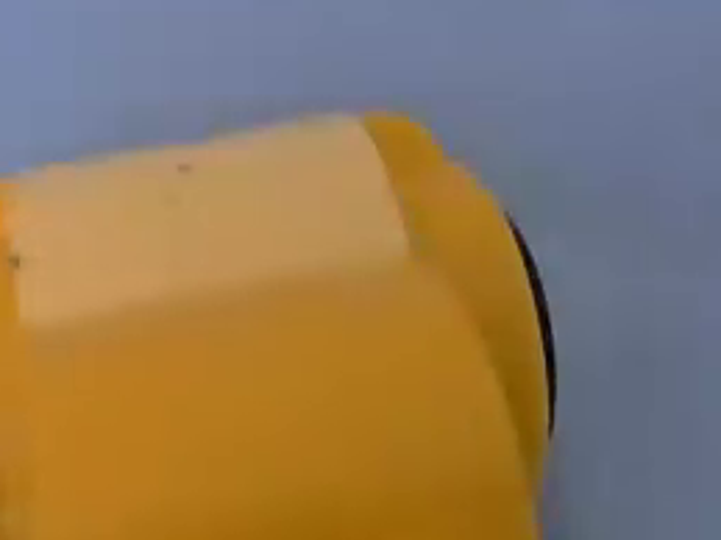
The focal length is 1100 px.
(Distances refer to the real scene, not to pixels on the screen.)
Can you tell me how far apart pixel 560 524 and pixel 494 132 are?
0.048 meters

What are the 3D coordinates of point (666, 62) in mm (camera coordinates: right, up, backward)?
(37, 25, -142)

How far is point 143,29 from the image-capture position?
0.133 m

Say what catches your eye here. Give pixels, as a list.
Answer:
- yellow car [279, 421]

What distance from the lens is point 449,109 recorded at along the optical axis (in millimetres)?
136

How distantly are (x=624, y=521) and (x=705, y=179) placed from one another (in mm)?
43

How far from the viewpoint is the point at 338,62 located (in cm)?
13.6

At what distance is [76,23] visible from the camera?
5.21 inches

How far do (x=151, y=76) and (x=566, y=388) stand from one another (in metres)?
0.062

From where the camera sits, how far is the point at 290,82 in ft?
0.442

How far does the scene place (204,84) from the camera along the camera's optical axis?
133mm

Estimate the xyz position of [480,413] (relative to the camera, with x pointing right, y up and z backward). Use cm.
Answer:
(0.9, -1.1, -8.2)

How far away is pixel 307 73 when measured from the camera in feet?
0.444

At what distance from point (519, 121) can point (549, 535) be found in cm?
5.0

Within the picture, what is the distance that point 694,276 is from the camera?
0.138m
